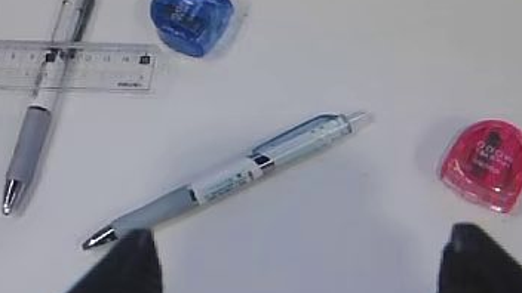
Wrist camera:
Do the jaws appear to the left of the pen at column 224, row 179? Answer in JSON.
=> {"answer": false}
Will the fingertips go beyond the pen at column 224, row 179 if the gripper is pushed forward 12 centimeters? Answer in JSON.
=> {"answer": false}
